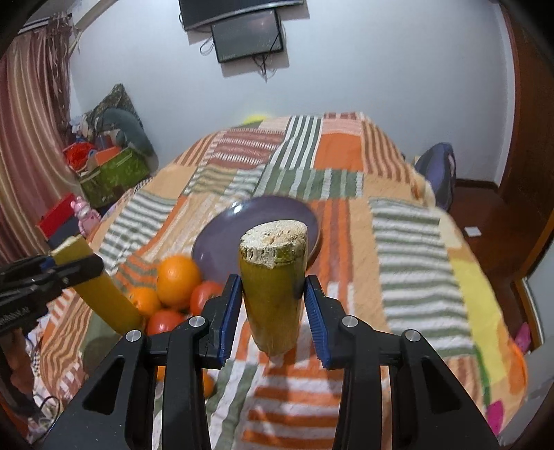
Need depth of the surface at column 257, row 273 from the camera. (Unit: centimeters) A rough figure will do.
About 10 cm.

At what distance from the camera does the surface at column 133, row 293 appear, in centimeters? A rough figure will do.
Somewhere near 22 cm.

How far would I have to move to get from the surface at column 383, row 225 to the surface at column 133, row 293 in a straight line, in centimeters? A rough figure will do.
My estimate is 36 cm.

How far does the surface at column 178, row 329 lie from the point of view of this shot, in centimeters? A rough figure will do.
That's 7 cm.

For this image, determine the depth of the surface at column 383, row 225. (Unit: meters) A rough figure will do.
It's about 0.29 m away.

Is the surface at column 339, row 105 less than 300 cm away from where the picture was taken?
yep

